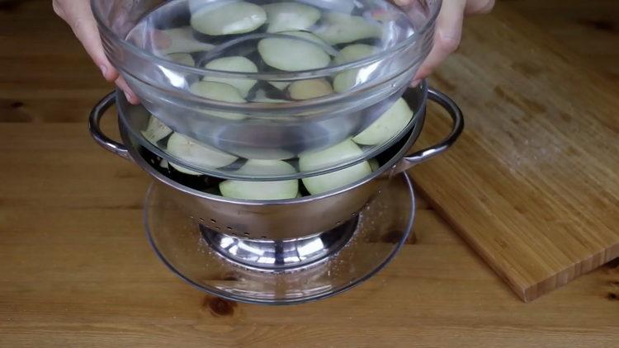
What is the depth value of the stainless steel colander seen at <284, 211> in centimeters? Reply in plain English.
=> Its depth is about 78.6cm.
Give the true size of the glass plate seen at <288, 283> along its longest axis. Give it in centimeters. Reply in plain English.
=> About 20.7cm.
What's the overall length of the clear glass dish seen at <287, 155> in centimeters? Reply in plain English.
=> It measures roughly 20.9cm.
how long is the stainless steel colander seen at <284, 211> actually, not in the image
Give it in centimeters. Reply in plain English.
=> Probably 27.1cm.
